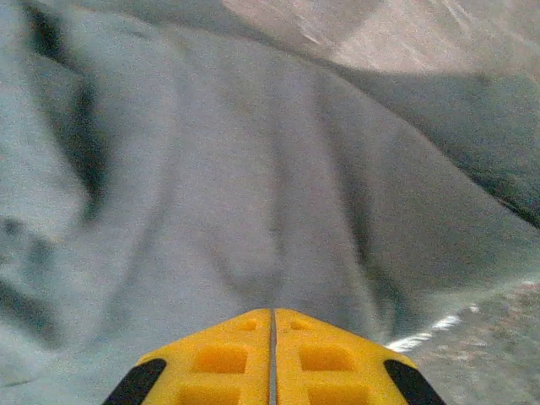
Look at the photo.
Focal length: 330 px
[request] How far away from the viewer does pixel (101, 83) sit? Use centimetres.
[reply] The depth is 13.8 cm.
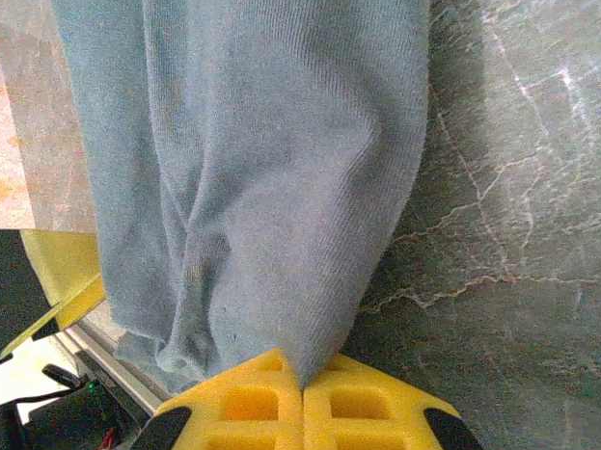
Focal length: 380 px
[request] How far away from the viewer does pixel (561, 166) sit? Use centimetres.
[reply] The depth is 7.7 cm.
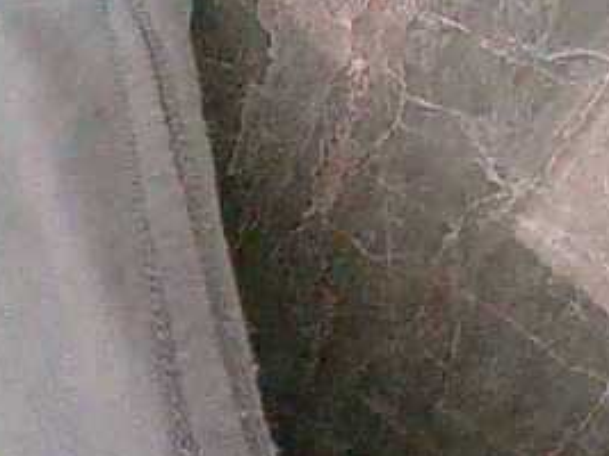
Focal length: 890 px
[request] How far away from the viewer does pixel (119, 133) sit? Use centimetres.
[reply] The depth is 19.4 cm.
